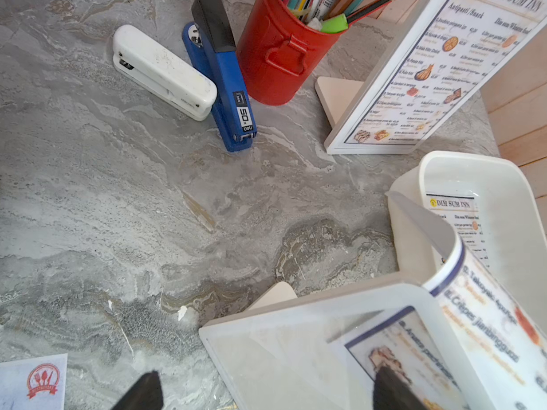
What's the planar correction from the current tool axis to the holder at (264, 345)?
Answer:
2 mm left, then 82 mm down
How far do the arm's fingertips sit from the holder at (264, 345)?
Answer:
roughly 117 mm
